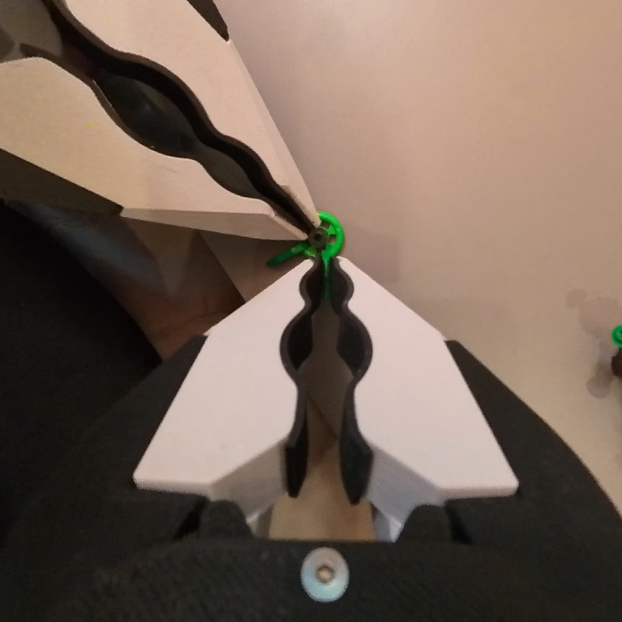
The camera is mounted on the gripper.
By my estimate, point x=578, y=306 is 0.144 meters from the camera.
By my estimate, point x=303, y=9 is 0.148 meters from the camera.
By my estimate, point x=314, y=170 is 0.157 meters from the camera.
By my estimate, point x=315, y=483 is 0.184 meters from the camera.
